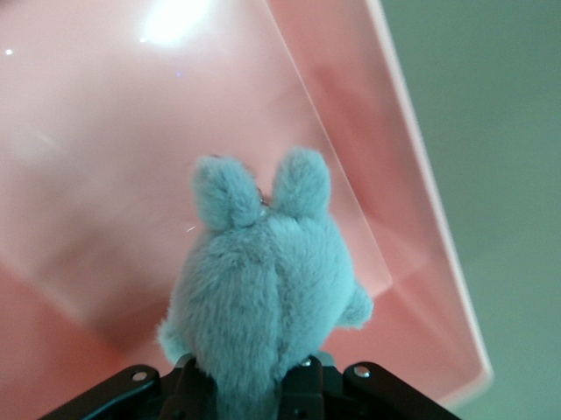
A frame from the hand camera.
1. Camera distance of point 445,198, in inches? A rough figure will do.
11 inches, roughly.
2. how far apart point 144,19 and point 313,13
Give it in inches. A rough figure will do.
My estimate is 3 inches.
3. Which of point 144,19 and point 224,160 is at the front, depth-wise?
Point 224,160 is closer.
4. How much distance separates the camera from point 313,13, in inches? A rough figure will do.
7 inches or so.
5. Along the viewing direction, how far away is point 137,83, in inches? A rough figure will do.
7 inches or so.
6. What's the straight distance from point 433,100 over to point 137,83, in inches? A rough figure will do.
The distance is about 8 inches.
7. distance camera point 433,100
Give it in inches. A rough figure will do.
Depth: 9 inches.
